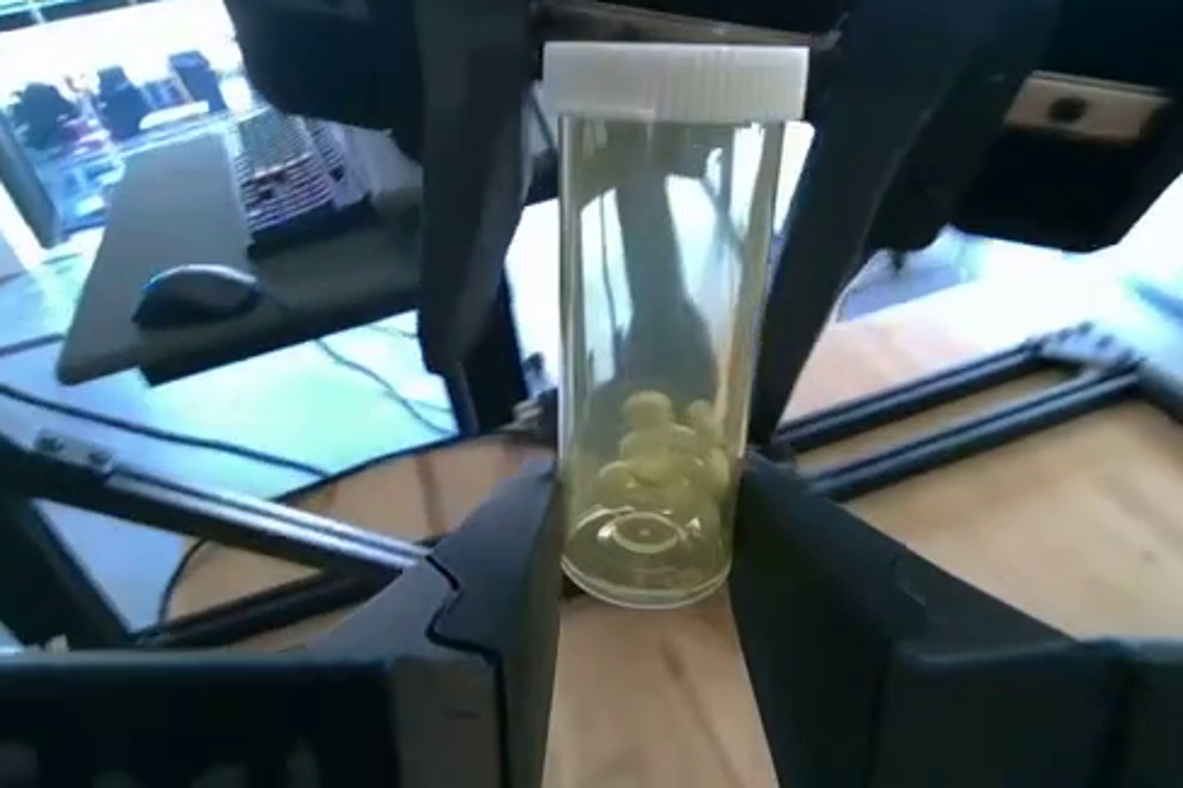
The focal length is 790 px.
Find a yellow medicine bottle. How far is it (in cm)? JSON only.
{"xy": [667, 330], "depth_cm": 9.0}
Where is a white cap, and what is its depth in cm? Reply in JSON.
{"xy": [677, 81], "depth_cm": 7.7}
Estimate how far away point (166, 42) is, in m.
3.22
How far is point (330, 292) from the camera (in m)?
0.76
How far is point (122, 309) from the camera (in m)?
0.77
